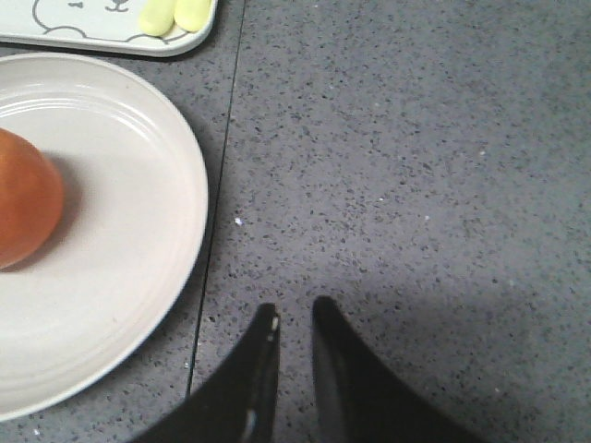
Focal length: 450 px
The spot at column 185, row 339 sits 23.4 cm from the camera.
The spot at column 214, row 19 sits 32.6 cm from the camera.
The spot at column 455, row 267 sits 25.2 cm from the camera.
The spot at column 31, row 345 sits 23.2 cm from the camera.
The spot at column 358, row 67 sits 31.1 cm from the camera.
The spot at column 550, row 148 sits 28.7 cm from the camera.
